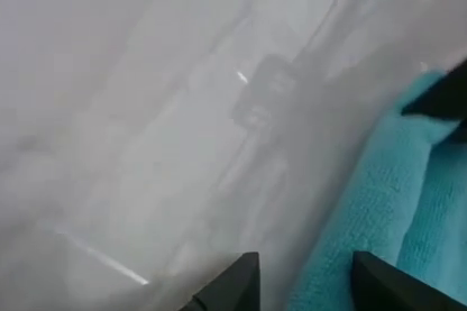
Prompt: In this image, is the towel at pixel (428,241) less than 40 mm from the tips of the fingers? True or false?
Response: False

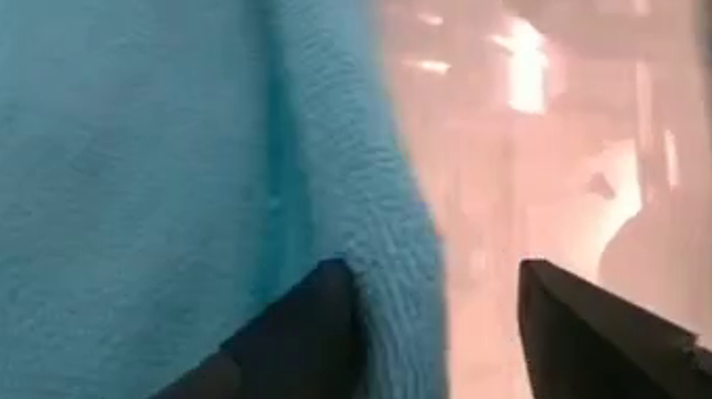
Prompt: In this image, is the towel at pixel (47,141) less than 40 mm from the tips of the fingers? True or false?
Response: False

